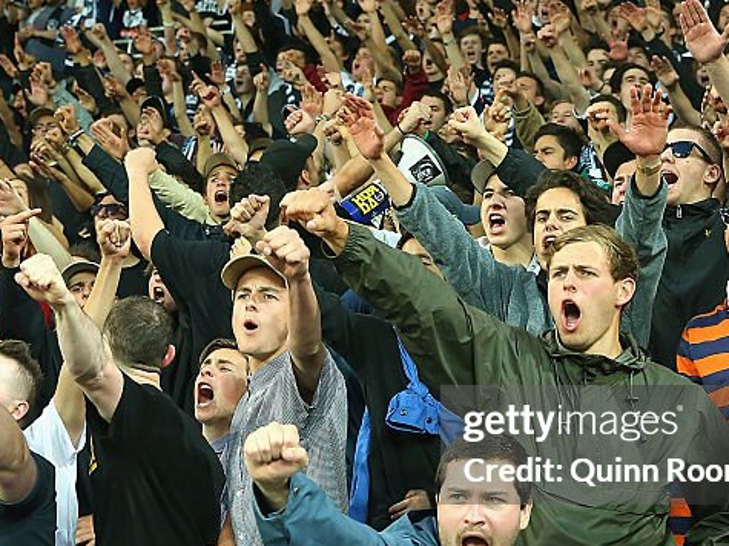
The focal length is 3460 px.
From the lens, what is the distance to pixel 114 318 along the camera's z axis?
961 cm

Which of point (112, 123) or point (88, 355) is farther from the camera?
point (112, 123)

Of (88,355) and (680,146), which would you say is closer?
(88,355)

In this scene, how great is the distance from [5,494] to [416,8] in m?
11.9

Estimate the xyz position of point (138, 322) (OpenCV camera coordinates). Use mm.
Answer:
(-622, 137, 9520)

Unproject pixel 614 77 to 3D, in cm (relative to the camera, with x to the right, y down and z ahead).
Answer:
(105, -82, 1455)

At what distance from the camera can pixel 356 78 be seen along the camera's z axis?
17.9 meters

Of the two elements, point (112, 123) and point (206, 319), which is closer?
point (206, 319)

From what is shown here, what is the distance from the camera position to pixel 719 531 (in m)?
8.03

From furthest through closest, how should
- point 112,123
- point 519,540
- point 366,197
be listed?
point 112,123 > point 366,197 > point 519,540

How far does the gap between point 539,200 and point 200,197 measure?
14.7 feet

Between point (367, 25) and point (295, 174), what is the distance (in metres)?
7.06

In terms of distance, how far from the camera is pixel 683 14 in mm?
9325

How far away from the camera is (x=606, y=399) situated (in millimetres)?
7655

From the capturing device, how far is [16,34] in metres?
24.6

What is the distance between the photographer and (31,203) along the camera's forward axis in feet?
46.1

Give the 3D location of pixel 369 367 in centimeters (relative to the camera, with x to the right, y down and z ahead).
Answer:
(1, 24, 881)

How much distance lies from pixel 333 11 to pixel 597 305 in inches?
498

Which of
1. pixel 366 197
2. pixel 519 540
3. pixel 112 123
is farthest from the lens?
pixel 112 123

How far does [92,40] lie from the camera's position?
75.5 feet

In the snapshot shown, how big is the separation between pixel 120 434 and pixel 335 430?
55 cm

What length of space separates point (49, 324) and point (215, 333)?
101 centimetres

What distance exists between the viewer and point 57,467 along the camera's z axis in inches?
350
